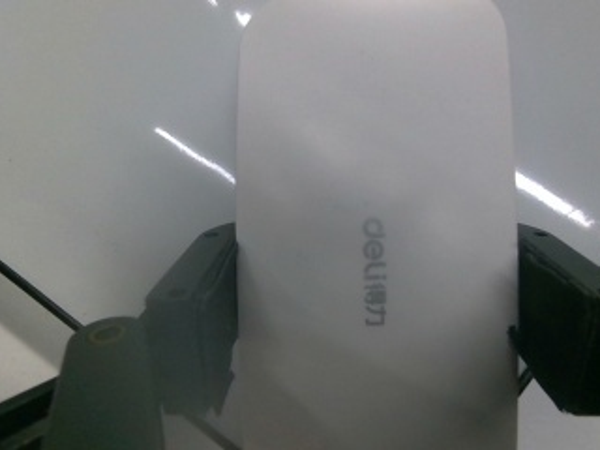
how far away is the spot at pixel (x=344, y=160) from the camera in this shot
Report lengths in inches. Just the number.
Answer: 3
How far off is the spot at pixel (x=585, y=89) from whoever took this picture (inches)? Just the number.
Answer: 4
Has the spot at pixel (x=443, y=224) got more than 1.6 inches of space between it and the camera? (yes/no)
Answer: Yes.
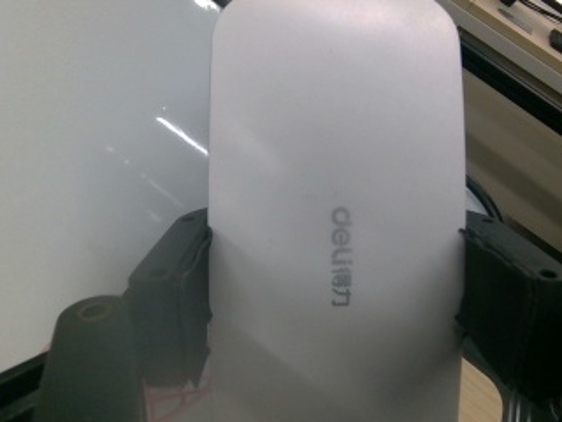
how far away is the spot at pixel (x=518, y=276) from the camera in this shot
Report lengths in inches. Just the number.
Answer: 3
How far off is the spot at pixel (x=72, y=392) from whoever took this picture (inches)? Just the number.
Answer: 2
Has the spot at pixel (x=260, y=371) got more than 2 inches of space between it and the camera? (yes/no)
Answer: Yes.
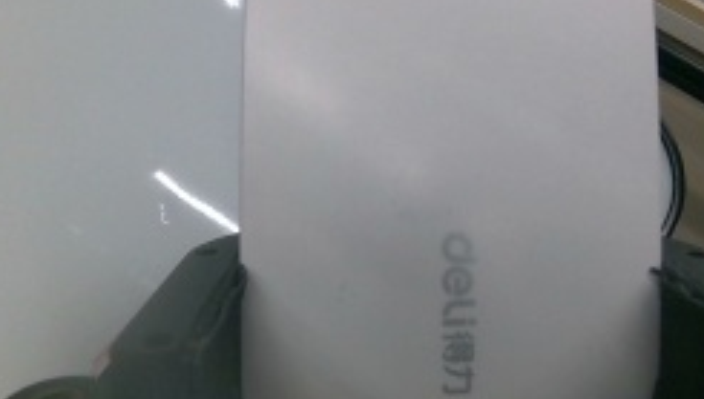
how far away is the spot at pixel (x=420, y=225) from the camera in this shot
Report lengths in inches. Just the number.
Answer: 3
How far off is the spot at pixel (x=182, y=325) from whoever took this picture (inches)? Just the number.
Answer: 3
Has the spot at pixel (x=380, y=196) got more than 7.7 inches of space between it and the camera? (yes/no)
Answer: No.
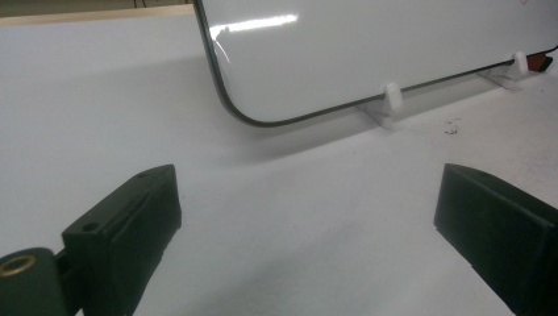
how far away is the spot at pixel (x=454, y=269) from the camera in this shot
Report lengths in inches. Just the number.
Answer: 6
How far off is the spot at pixel (x=108, y=256) from whoever took this picture (inches)? Just the number.
Answer: 2
Has the spot at pixel (x=204, y=221) got more than 4.8 inches of space between it and the camera? (yes/no)
Answer: Yes.
